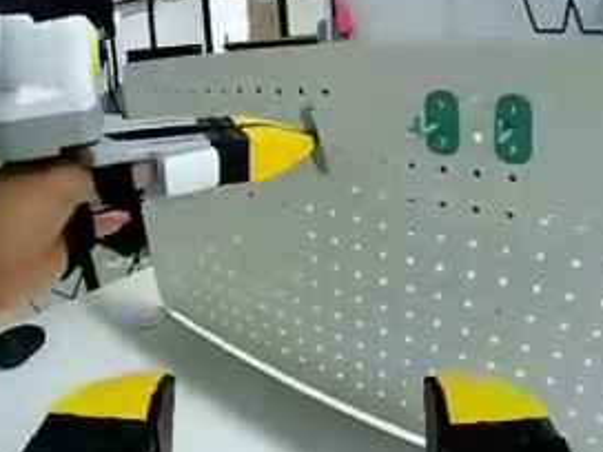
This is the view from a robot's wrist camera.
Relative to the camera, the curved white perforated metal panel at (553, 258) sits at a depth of 0.29 meters.
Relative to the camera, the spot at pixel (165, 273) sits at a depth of 0.66 meters.
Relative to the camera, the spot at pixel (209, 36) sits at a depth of 4.39 meters.
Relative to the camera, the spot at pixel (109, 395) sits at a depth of 0.10 meters.
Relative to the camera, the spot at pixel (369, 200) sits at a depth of 0.37 meters.
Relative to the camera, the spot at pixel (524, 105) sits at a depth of 0.27 meters.
